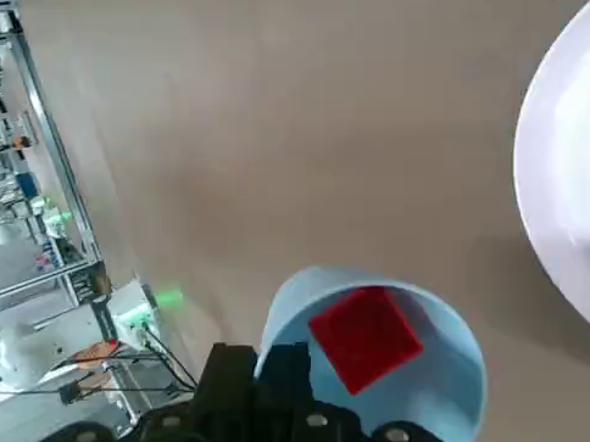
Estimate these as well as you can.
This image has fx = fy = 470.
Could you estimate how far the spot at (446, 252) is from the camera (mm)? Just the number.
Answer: 319
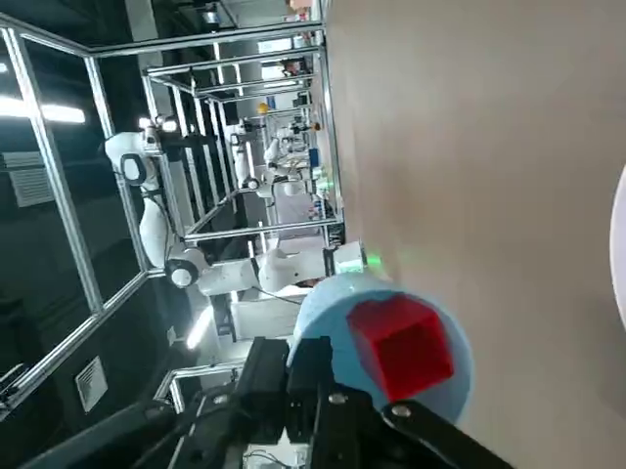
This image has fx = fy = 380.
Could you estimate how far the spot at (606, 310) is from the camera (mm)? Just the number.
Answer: 224
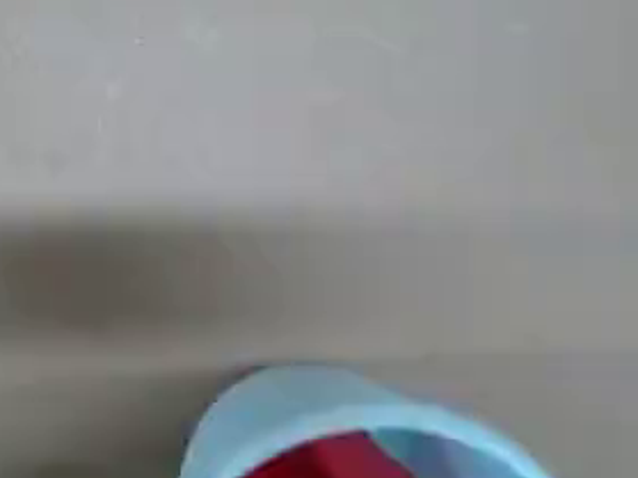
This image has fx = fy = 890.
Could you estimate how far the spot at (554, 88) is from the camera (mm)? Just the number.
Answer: 234
